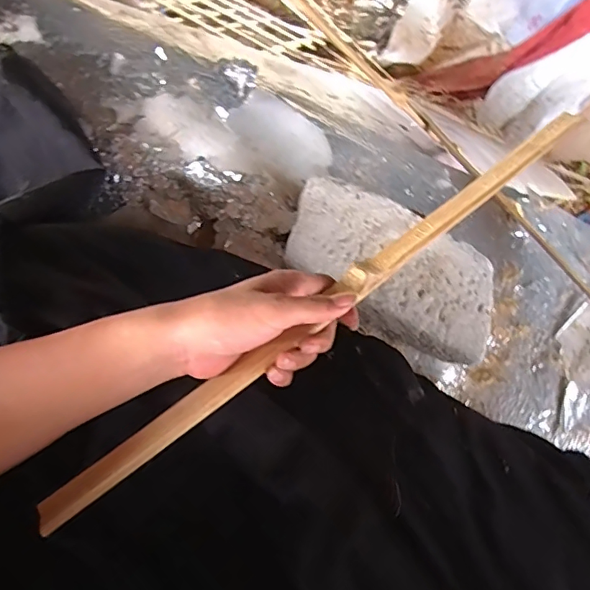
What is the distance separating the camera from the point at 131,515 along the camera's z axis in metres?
0.391

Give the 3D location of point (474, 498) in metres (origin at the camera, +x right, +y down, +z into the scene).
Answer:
(0.130, 0.148, 0.363)

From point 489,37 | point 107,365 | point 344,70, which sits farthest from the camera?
point 344,70

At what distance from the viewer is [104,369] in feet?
1.098

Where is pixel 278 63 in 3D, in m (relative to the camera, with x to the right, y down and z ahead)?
(-0.028, -0.401, 0.859)

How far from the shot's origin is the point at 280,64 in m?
0.859

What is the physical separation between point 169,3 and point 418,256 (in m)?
1.132

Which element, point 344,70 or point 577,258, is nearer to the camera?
point 577,258

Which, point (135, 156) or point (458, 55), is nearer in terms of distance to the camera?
point (135, 156)

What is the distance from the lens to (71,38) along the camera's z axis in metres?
0.662

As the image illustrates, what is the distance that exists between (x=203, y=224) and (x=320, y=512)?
1.221 feet

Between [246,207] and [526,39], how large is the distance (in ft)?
2.297

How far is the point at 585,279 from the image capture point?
60.6 cm

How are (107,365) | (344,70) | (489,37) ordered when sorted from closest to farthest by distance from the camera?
1. (107,365)
2. (489,37)
3. (344,70)

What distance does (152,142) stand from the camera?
23.91 inches

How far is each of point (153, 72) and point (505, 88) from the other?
752 mm

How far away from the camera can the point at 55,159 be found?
1.875 ft

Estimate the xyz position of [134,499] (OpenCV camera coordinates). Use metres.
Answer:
(-0.125, 0.159, 0.390)

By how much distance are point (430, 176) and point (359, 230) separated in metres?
0.195

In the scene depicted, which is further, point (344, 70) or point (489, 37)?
point (344, 70)

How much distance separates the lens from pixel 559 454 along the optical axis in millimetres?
379

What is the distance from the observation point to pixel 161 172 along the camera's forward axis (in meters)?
0.615

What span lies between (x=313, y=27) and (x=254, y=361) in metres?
1.244
